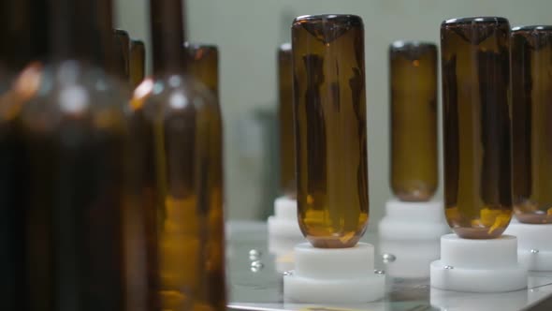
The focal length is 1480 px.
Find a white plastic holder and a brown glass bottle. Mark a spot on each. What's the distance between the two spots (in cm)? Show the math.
White plastic holder: pixel (478, 265), depth ≈ 154.5 cm
Brown glass bottle: pixel (331, 127), depth ≈ 147.5 cm
Offset in the image plane ≈ 21.1 cm
Depth offset = 154.5 - 147.5 = 7.0 cm
Straight-line distance = √(offset in the image plane² + depth offset²) = √(21.1² + 7.0²) = 22.2 cm
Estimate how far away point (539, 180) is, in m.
1.672
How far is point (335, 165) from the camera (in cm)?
147.3
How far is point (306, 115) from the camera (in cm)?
148.9
